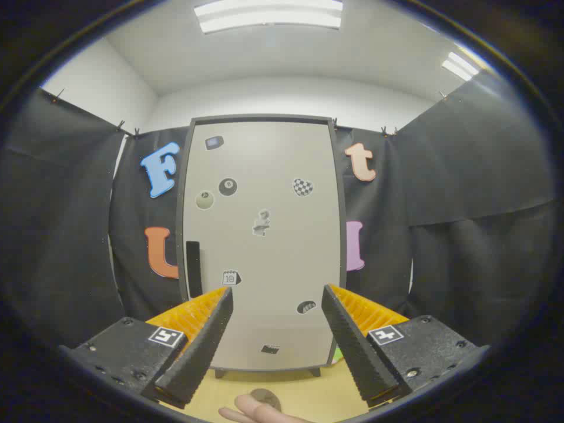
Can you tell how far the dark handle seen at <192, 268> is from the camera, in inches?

14.4in

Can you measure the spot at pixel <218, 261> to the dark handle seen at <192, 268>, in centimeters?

6.1cm

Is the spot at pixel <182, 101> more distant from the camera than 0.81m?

yes

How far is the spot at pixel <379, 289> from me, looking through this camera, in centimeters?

99.4cm

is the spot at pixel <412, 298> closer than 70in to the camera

yes

